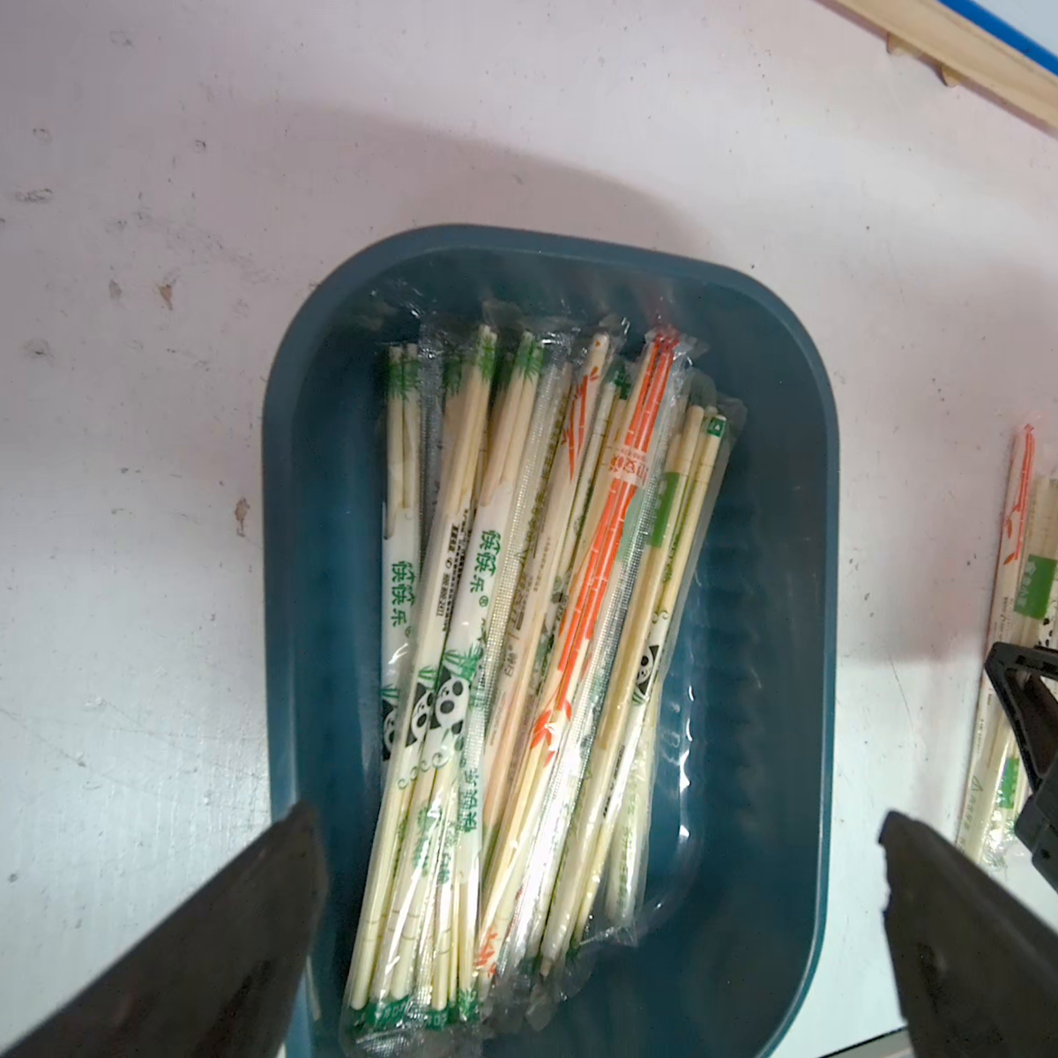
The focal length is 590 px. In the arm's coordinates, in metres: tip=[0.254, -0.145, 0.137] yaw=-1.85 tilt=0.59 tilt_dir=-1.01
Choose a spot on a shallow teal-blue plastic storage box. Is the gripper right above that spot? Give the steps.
Shallow teal-blue plastic storage box: pixel (705, 989)
Spot straight below the gripper: (458, 675)
Offset right in the picture ≈ 0.086 m
Offset up in the picture ≈ -0.114 m
Picture right, in the arm's axes = (cos(yaw), sin(yaw)) = (cos(-1.85), sin(-1.85)) = (-0.276, -0.961)
Picture up, in the arm's axes = (-sin(yaw), cos(yaw)) = (0.961, -0.276)
Move = offset right · picture right + offset up · picture up = 0.086 · (-0.276, -0.961) + (-0.114) · (0.961, -0.276) = (-0.133, -0.051) m
New position = tip + move = (0.254, -0.145) + (-0.133, -0.051) = (0.121, -0.196) m
Distance to move = √((-0.133)² + (-0.051)²) = 0.142 m
Lined up (within 0.02 m)? 0.142 ≥ 0.02, so no
